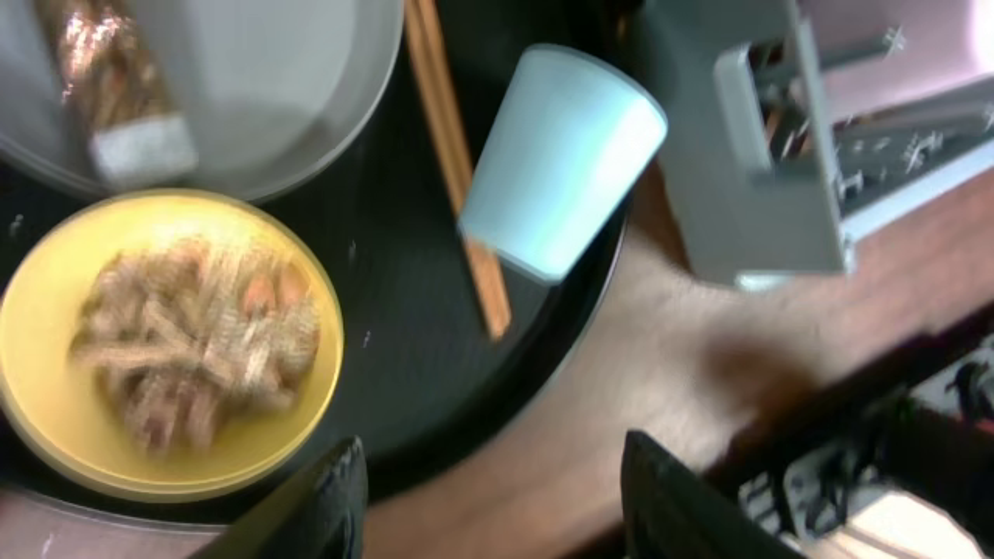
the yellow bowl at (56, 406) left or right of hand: left
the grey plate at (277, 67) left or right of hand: left
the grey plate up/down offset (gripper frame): up 5.9 cm
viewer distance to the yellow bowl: 19.6 cm
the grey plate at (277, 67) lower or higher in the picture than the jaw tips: higher
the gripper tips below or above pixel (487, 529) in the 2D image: above
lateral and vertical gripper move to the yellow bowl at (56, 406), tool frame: left 17.2 cm and down 5.8 cm
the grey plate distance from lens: 23.6 cm
